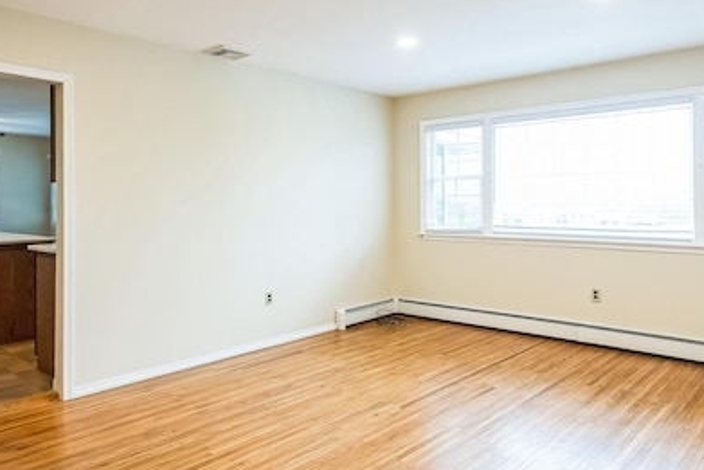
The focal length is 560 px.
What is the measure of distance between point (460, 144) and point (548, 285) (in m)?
1.76

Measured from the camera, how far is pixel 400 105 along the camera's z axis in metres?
6.33

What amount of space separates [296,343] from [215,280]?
3.38ft

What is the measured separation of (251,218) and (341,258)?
1.23 meters

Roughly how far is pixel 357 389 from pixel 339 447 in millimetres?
909

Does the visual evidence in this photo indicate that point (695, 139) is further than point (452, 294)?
No

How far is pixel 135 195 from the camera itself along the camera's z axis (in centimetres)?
414

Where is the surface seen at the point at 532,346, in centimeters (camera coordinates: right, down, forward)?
(162, 100, 493)

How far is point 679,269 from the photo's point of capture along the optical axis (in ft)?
14.5

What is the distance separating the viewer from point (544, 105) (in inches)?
203

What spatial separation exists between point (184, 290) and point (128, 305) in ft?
1.48

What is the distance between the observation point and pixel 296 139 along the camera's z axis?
5.28m

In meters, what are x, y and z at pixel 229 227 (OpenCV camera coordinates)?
(-1.03, -0.07, 4.76)

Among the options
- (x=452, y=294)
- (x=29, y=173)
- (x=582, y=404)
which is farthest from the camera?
(x=29, y=173)

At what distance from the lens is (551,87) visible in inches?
200

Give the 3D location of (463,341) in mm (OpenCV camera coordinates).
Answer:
(1048, 986, 5152)

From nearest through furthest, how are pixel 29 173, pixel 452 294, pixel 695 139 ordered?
pixel 695 139 < pixel 452 294 < pixel 29 173

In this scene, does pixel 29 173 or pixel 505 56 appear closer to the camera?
pixel 505 56

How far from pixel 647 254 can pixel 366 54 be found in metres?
2.89

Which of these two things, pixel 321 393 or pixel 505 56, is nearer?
pixel 321 393

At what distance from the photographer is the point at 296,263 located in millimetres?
5347

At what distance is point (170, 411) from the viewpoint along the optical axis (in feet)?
11.6

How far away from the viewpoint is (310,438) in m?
3.08
